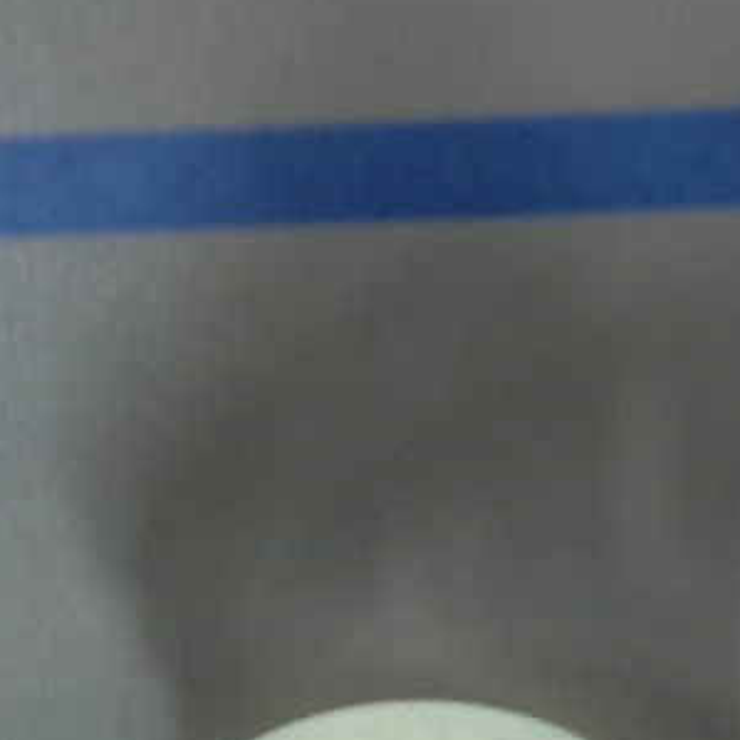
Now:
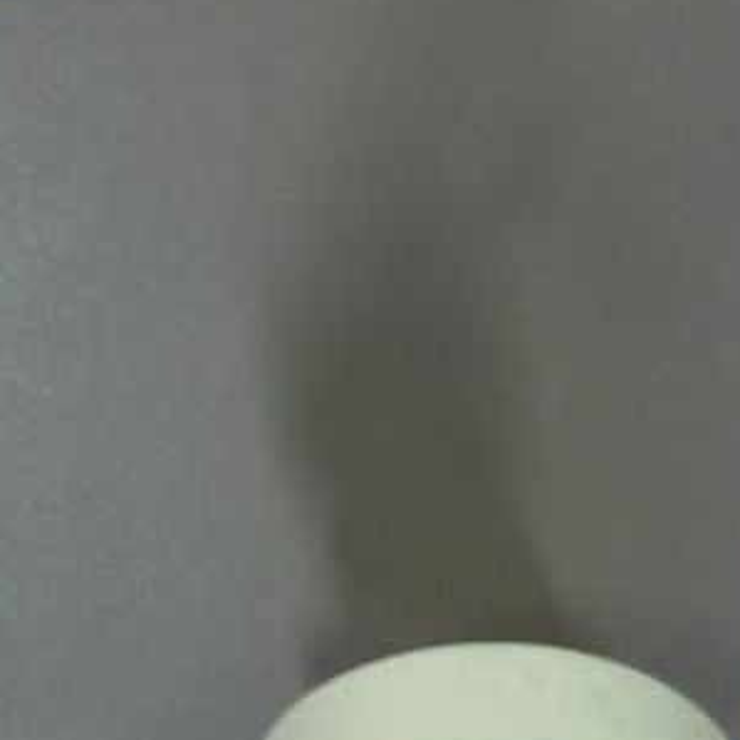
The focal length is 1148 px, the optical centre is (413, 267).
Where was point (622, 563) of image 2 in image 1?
out of view
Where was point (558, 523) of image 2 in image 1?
out of view
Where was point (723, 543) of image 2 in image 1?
out of view
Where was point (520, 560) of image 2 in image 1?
out of view
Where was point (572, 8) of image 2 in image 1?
out of view
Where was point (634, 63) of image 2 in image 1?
out of view
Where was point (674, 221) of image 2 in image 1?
out of view
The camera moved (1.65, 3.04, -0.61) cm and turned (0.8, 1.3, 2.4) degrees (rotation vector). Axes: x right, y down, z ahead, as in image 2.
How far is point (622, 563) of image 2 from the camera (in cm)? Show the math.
Match in image 1: out of view, so can't triangulate
Depth by eye ≈ 16.3 cm
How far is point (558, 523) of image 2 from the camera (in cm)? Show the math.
Match in image 1: out of view, so can't triangulate
Depth by eye ≈ 16.0 cm
